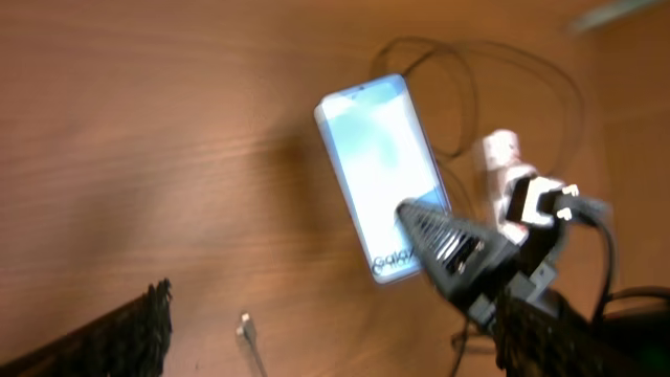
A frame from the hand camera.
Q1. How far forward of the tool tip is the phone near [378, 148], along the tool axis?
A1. approximately 19.0 centimetres

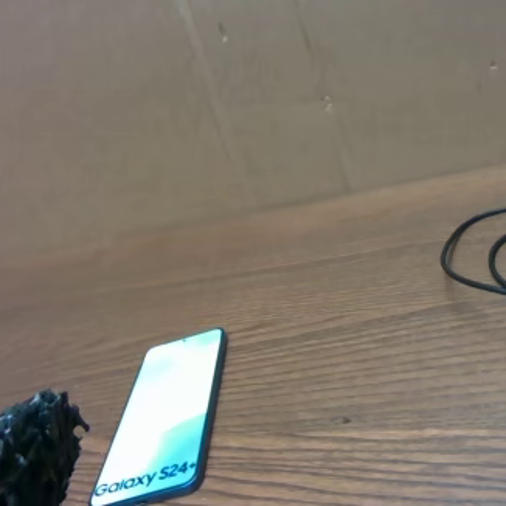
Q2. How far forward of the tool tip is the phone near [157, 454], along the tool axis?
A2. approximately 17.4 centimetres

